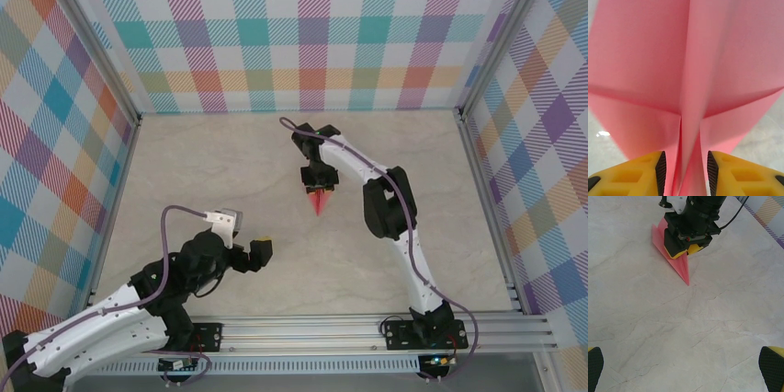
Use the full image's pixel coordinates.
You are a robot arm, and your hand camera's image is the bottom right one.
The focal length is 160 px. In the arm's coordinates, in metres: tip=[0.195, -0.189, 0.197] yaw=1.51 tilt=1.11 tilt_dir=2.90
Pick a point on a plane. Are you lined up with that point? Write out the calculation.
Plane: pixel (680, 269)
Where the gripper would land if lowered straight down: (637, 388)
Error right in the image ≈ 0.062 m
Error up in the image ≈ 0.243 m
Image right, in the arm's axes = (cos(yaw), sin(yaw)) = (cos(1.51), sin(1.51)) = (0.061, 0.998)
Image up, in the arm's axes = (-sin(yaw), cos(yaw)) = (-0.998, 0.061)
Move = error right × image right + error up × image up = 0.062 × (0.061, 0.998) + 0.243 × (-0.998, 0.061) = (-0.239, 0.077) m
New position = tip + move = (0.195, -0.189) + (-0.239, 0.077) = (-0.044, -0.112) m
Length of the move = √((-0.239)² + 0.077²) = 0.251 m
Lined up (within 0.02 m)? 0.251 ≥ 0.02, so no
